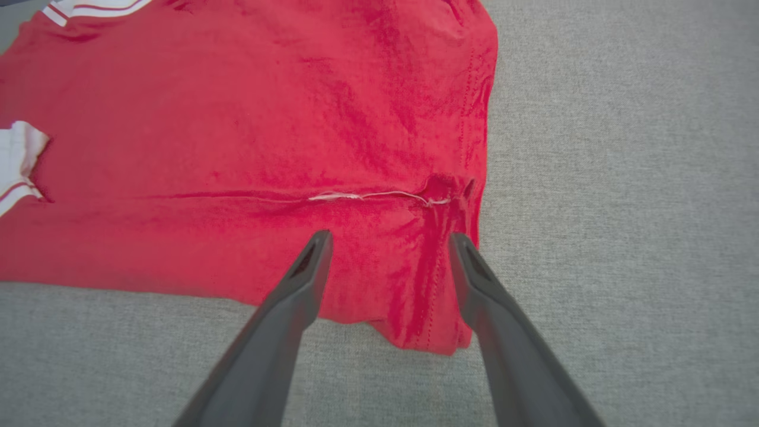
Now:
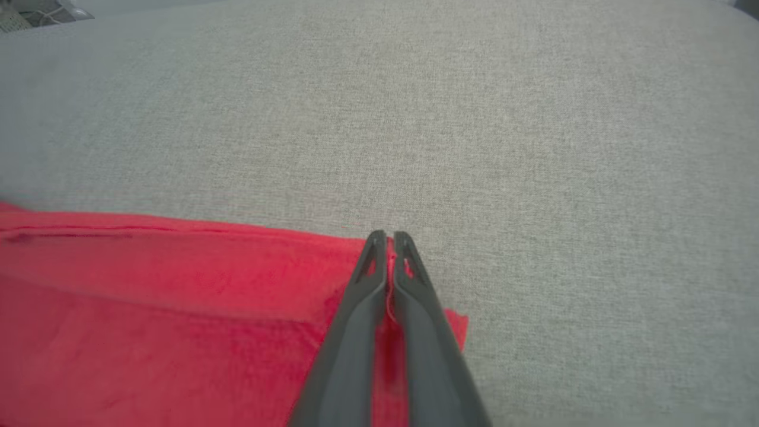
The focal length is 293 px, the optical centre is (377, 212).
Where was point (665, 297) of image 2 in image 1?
[704, 182]
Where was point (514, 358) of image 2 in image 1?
[584, 237]
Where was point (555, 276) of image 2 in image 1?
[610, 169]
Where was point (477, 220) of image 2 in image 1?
[535, 127]
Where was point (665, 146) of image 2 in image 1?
[687, 66]
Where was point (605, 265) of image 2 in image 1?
[651, 158]
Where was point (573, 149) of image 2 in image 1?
[610, 68]
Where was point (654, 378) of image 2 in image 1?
[705, 247]
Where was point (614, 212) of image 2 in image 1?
[653, 117]
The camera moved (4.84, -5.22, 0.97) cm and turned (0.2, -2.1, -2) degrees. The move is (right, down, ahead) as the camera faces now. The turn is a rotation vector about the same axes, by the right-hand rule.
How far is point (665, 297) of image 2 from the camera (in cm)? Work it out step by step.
In image 1: (704, 182)
Lens distortion: too large to triangulate
Depth by eye ~ 14.0 cm
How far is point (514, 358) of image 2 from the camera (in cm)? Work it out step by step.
In image 1: (584, 237)
Lens distortion: small
Without the rotation = (584, 237) rotated by (-0.2, 2.1, 2) degrees = (600, 246)
Disparity in y = 246 - 358 = -112 px
Pixels from centre = 246 - 212 = 34 px
Depth = (focal length * move down - pixels from centre * move ahead) / disparity = (293 * (-5.22) - 34 * 0.97) / (-112) = (-1529.46 - 32.98) / (-112) = -1562.44 / (-112) = 14.0 cm
